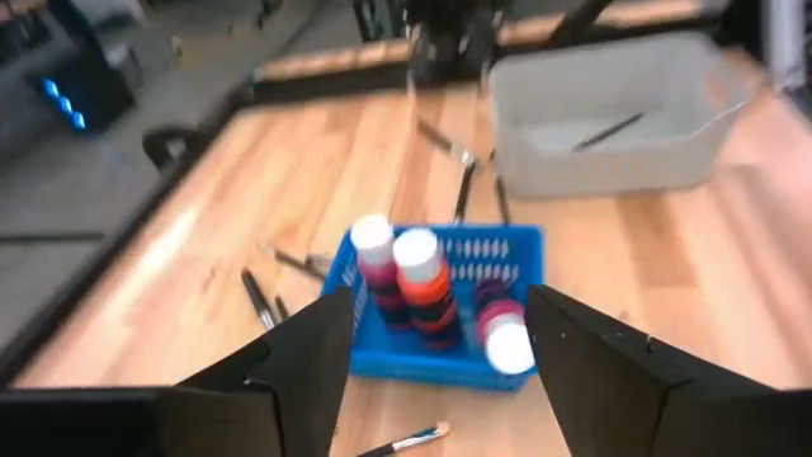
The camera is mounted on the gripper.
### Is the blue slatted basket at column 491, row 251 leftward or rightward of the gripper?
Right.

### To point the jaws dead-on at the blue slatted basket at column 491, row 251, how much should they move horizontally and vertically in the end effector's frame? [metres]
Right 0.054m, then down 0.068m.

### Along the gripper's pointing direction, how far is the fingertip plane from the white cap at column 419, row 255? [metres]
0.126m.

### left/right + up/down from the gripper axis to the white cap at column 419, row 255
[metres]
Left 0.004m, then down 0.040m.

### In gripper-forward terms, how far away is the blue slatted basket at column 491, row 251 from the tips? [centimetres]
20.0cm.

